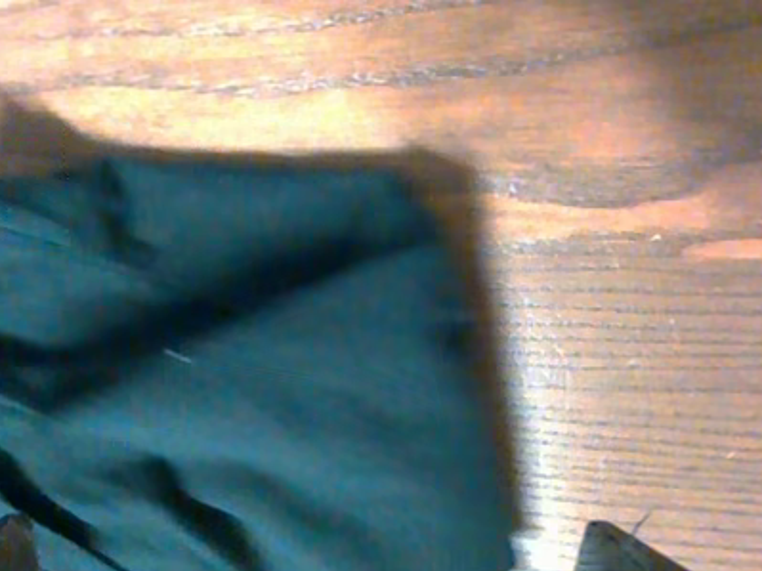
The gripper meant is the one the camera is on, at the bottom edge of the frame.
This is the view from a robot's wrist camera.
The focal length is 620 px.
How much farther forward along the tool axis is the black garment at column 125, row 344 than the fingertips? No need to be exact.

I'd say 12 cm.

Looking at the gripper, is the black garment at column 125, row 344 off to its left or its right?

Hmm, left.

